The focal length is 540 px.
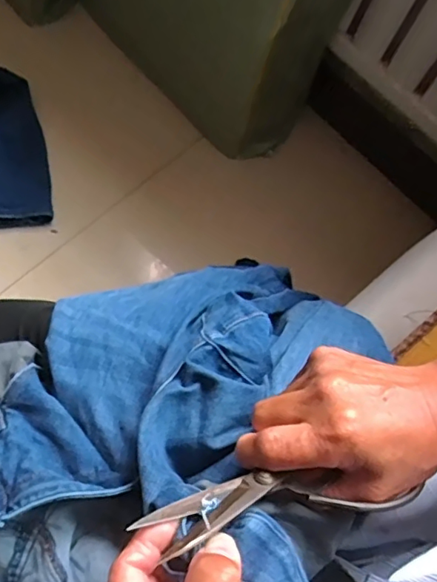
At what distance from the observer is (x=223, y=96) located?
3.405 feet

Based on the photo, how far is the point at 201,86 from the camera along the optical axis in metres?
1.050

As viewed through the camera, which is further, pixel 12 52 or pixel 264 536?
pixel 12 52

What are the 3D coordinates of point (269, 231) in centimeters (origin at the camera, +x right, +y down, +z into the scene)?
(9.1, -10.6, 111.6)

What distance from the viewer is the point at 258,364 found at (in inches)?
17.05

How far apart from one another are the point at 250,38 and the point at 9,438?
0.735 m

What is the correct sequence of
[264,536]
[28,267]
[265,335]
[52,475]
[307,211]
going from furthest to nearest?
[307,211] > [28,267] > [265,335] > [52,475] > [264,536]

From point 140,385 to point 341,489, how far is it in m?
0.187

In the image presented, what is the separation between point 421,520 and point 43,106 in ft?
3.578

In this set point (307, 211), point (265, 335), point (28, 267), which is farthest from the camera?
point (307, 211)

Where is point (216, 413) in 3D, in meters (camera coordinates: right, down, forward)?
(-0.002, 0.094, 0.403)

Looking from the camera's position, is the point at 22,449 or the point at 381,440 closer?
the point at 381,440

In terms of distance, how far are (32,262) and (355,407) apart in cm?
82.5

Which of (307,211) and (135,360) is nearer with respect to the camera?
(135,360)

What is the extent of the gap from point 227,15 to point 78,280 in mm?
496

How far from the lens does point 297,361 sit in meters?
0.489

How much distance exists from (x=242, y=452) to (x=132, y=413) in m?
0.127

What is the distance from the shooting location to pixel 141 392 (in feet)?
1.466

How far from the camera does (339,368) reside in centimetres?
36.0

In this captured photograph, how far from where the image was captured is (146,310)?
1.622 ft

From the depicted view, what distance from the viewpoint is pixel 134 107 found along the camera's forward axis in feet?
3.865

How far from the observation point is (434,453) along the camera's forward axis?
341mm

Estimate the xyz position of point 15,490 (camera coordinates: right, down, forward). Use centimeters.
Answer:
(-15.7, 15.5, 38.0)
